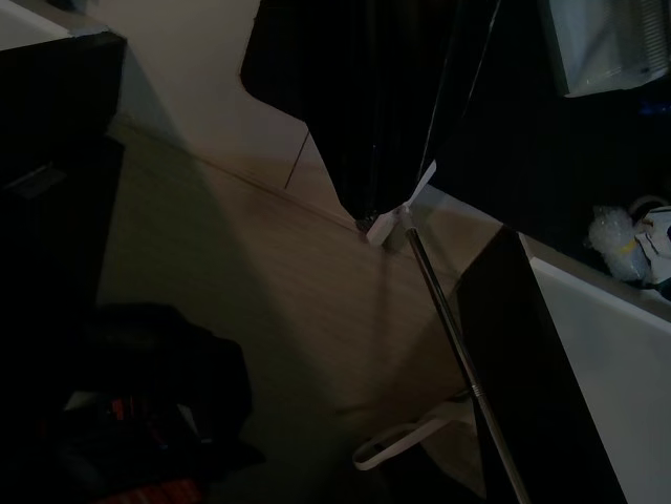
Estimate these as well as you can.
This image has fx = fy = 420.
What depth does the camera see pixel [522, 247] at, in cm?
75.0cm.
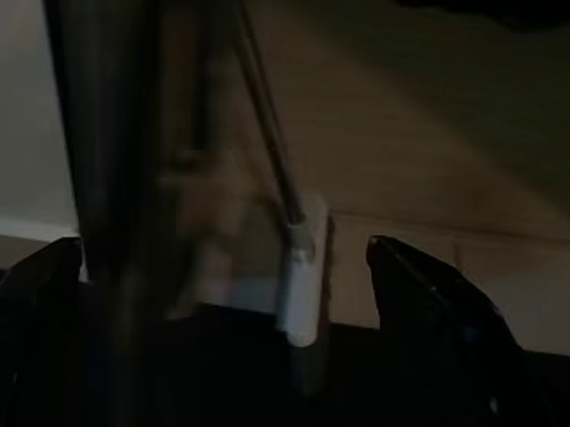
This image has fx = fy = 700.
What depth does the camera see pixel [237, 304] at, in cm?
82.8cm.
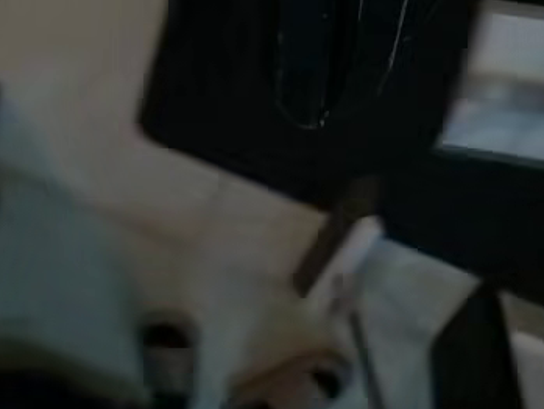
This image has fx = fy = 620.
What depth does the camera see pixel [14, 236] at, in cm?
103.8cm.
